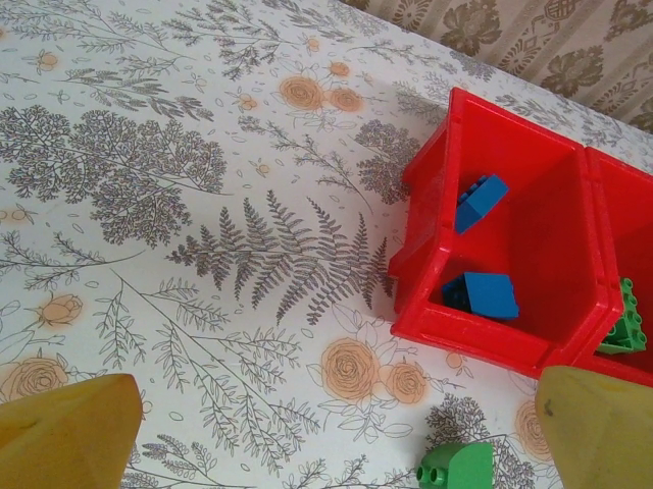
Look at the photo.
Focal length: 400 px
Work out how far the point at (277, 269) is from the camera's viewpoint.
27.5cm.
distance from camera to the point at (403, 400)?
26.2cm.
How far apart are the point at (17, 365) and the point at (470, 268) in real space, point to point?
30.5cm.
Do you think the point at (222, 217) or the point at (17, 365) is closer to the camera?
The point at (17, 365).
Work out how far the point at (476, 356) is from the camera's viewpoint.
26.0cm.
